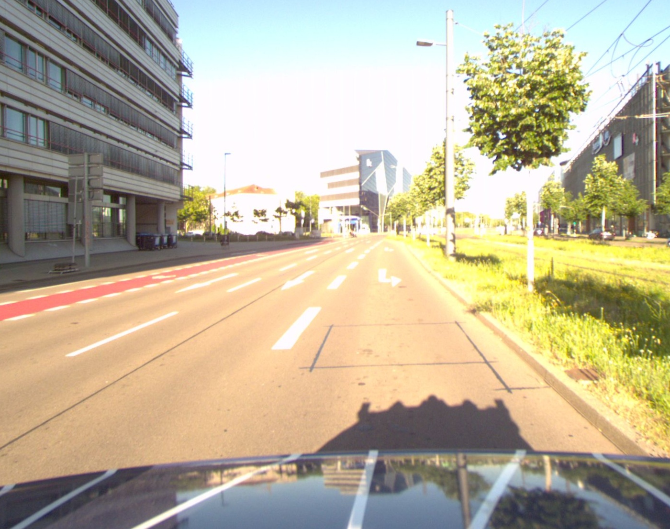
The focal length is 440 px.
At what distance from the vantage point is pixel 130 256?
2907 cm

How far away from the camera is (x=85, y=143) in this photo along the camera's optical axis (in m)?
26.6

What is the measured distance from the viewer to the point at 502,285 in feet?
34.8

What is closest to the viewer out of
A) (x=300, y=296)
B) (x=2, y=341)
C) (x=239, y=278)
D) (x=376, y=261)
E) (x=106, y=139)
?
(x=2, y=341)

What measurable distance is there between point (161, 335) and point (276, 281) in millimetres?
7411

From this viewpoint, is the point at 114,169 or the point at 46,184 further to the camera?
the point at 114,169

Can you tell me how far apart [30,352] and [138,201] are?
37.8 meters

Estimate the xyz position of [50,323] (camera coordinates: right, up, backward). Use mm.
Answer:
(-5678, -1143, -9560)

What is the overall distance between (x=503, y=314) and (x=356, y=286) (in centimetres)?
622

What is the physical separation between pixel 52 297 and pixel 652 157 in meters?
68.2

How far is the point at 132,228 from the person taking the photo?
111 feet

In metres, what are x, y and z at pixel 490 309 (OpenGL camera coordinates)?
(2.56, -0.72, -6.93)

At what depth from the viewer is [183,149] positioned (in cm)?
4636

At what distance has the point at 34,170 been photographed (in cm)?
2217

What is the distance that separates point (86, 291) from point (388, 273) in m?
9.77

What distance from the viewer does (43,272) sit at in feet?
65.1

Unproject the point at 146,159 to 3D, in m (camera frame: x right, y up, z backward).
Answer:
(-14.34, 8.28, -34.90)

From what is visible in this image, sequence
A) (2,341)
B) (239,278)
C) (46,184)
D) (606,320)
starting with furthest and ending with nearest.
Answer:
(46,184), (239,278), (2,341), (606,320)

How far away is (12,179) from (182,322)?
1844 cm

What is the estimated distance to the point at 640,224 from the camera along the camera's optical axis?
207 feet

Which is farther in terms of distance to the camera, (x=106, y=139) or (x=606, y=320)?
(x=106, y=139)

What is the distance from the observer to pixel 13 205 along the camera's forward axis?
2192 centimetres
